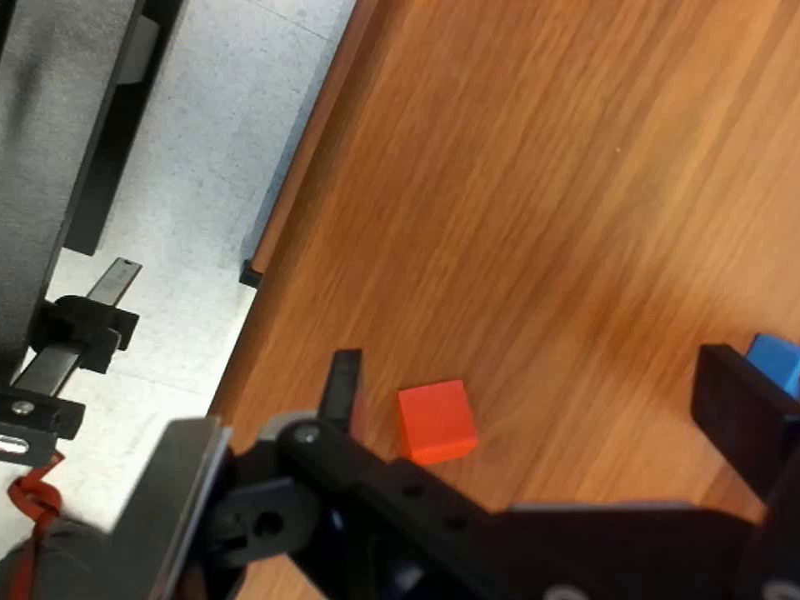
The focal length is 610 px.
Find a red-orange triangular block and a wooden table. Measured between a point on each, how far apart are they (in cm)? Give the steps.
Red-orange triangular block: at (436, 421), depth ≈ 25.5 cm
Wooden table: at (562, 209), depth ≈ 25.0 cm
Gap in the image plane ≈ 10.2 cm
Depth gap = 25.5 - 25.0 = 0.5 cm
Distance = √(gap in the image plane² + depth gap²) = √(10.2² + 0.5²) = 10.2 cm
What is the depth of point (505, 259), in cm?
25.0
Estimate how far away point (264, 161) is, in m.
0.896
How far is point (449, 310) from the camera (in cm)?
25.1
